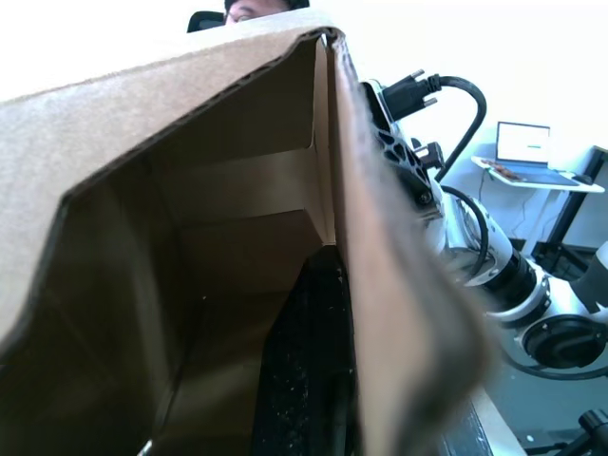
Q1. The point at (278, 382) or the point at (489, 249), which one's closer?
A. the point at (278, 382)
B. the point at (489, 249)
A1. A

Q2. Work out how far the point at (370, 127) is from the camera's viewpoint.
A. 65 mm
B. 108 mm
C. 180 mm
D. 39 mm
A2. A

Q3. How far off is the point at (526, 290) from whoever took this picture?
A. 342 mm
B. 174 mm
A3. A

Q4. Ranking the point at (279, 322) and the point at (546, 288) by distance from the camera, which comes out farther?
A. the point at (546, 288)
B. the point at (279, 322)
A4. A

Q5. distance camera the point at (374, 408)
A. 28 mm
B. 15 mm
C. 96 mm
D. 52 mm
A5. D

